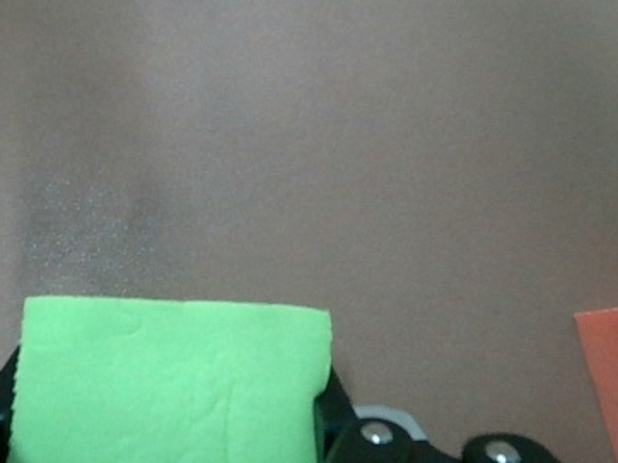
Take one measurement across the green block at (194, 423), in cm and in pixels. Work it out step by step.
Actual size ~ 5.5 cm
Edge pixels: (15, 417), (313, 428)
Apparent size = sqrt((313 - 15)**2 + (428 - 417)**2) = 298 px
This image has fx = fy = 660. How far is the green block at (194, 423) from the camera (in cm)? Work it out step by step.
Distance = focal length * actual size / apparent size = 660 * 5.5 / 298 = 12.2 cm
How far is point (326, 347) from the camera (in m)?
0.129
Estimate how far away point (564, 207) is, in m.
0.199
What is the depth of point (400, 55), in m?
0.216
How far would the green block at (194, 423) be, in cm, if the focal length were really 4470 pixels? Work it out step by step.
Distance = focal length * actual size / apparent size = 4470 * 5.5 / 298 = 82.5 cm
